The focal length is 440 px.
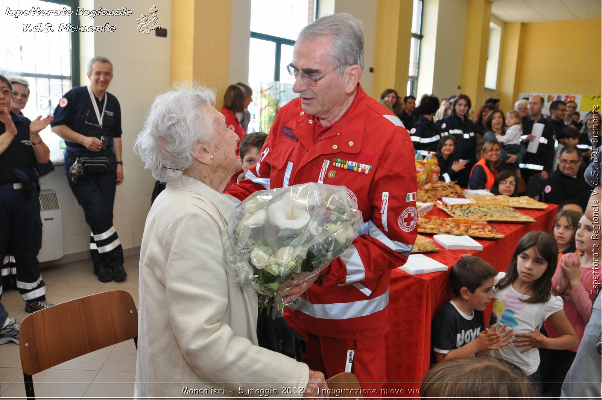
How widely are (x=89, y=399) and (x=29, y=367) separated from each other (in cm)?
123

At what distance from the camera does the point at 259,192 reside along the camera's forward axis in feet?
4.46

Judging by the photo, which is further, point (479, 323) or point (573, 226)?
point (573, 226)

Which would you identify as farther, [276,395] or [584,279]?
[584,279]

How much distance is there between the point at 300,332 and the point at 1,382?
2.03m

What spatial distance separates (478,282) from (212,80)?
4.02 meters

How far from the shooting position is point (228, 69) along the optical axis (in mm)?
5484

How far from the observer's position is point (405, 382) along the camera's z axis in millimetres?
2240

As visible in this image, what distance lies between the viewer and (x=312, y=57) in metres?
1.59

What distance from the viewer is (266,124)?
21.7 ft

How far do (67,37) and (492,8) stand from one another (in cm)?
1275

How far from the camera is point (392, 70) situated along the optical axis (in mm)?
8594

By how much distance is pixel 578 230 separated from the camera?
2580 millimetres

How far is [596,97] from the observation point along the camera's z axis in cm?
1346

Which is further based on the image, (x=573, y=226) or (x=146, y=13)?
(x=146, y=13)

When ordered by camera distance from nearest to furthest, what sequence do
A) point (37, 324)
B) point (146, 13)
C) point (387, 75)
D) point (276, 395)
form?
point (276, 395)
point (37, 324)
point (146, 13)
point (387, 75)

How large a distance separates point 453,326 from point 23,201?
10.4 feet

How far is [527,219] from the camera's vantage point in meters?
3.66

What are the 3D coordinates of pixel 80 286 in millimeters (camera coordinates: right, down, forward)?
(-2052, 803, 4117)

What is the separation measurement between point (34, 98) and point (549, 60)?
52.9ft

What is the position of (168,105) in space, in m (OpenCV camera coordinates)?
(-0.39, -0.28, 1.31)

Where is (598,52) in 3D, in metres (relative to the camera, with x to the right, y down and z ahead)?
(10.16, -5.03, 15.11)

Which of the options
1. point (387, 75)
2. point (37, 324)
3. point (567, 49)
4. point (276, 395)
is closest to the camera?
point (276, 395)
